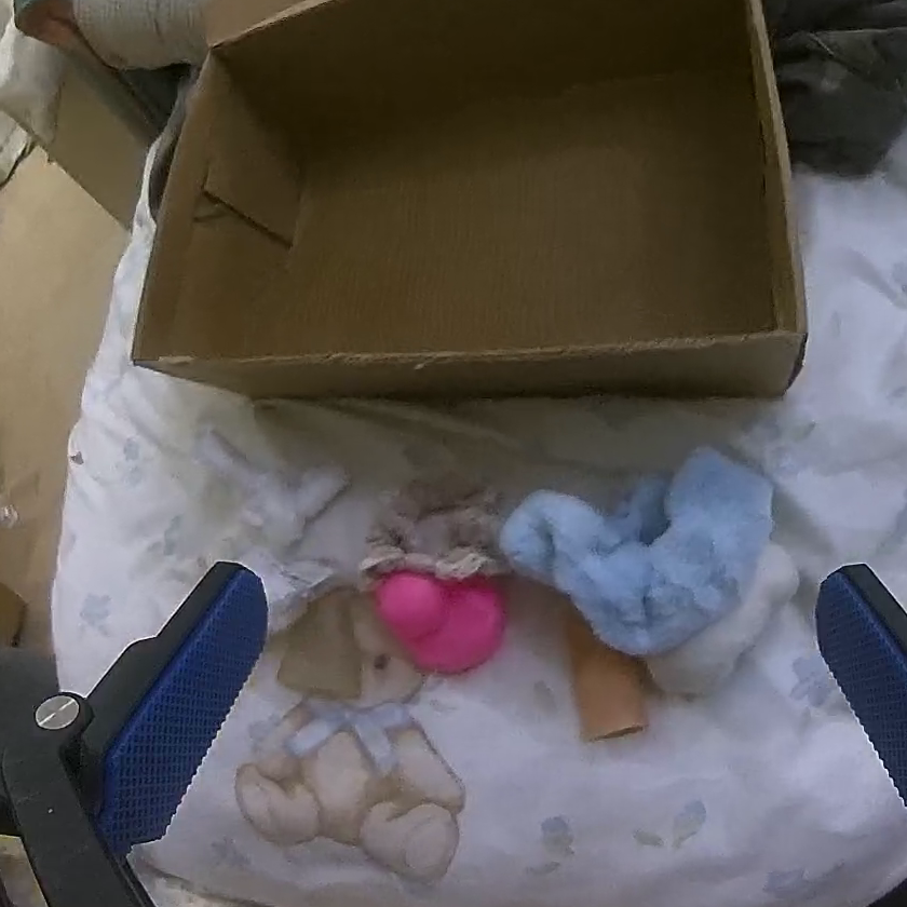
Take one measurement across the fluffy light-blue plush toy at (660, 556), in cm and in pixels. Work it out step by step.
True size ≈ 7.4 cm
Opposite edges: (553, 585), (771, 526)
Size in pixels = √((771 - 553)² + (585 - 526)²) = 226 px
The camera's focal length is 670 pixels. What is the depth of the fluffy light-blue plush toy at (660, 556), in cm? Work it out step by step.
Depth = focal length · true size / size in pixels = 670 · 7.4 / 226 = 21.9 cm
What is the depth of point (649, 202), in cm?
31.6
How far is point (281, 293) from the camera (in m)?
0.37
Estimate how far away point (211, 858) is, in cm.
23.5
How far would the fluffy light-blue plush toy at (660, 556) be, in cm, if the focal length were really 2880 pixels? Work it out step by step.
Depth = focal length · true size / size in pixels = 2880 · 7.4 / 226 = 94.3 cm
